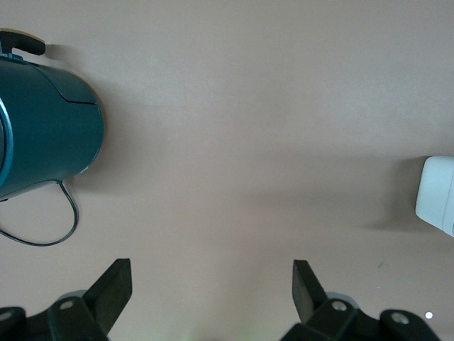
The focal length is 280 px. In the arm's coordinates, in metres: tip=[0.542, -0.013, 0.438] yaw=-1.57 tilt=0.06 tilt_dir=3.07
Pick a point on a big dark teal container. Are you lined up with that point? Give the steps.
Big dark teal container: pixel (51, 124)
Where the gripper would land: (225, 172)
Offset right in the image ≈ -0.257 m
Offset up in the image ≈ 0.103 m
Image right, in the arm's axes = (cos(yaw), sin(yaw)) = (cos(-1.57), sin(-1.57)) = (0.001, -1.000)
Image up, in the arm's axes = (-sin(yaw), cos(yaw)) = (1.000, 0.001)
Move = offset right × image right + offset up × image up = -0.257 × (0.001, -1.000) + 0.103 × (1.000, 0.001) = (0.103, 0.257) m
Goal = tip + move = (0.542, -0.013) + (0.103, 0.257) = (0.645, 0.244) m
Distance to move = √(0.103² + 0.257²) = 0.277 m
Lined up (within 0.02 m)? 0.277 ≥ 0.02, so no
